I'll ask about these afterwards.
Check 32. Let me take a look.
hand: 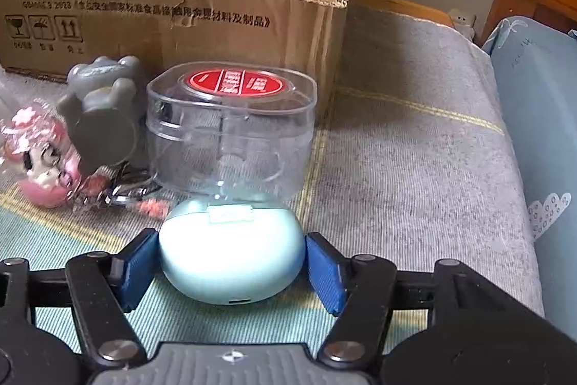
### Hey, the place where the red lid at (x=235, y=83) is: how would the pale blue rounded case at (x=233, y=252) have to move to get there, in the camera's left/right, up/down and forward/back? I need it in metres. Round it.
0.00m to the right; 0.06m up; 0.02m forward.

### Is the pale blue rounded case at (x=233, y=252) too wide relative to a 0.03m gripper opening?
Yes.

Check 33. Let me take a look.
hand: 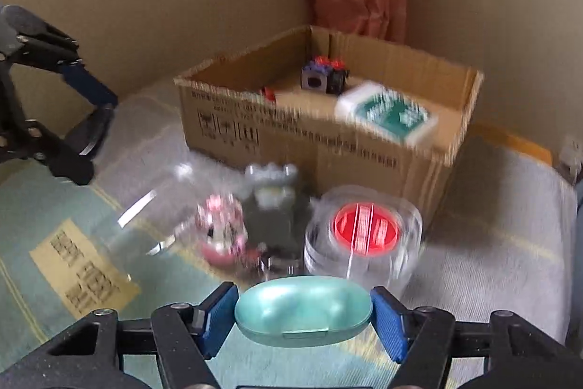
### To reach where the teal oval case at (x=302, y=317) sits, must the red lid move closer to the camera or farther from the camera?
Closer.

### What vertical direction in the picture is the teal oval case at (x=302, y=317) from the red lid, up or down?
Down.

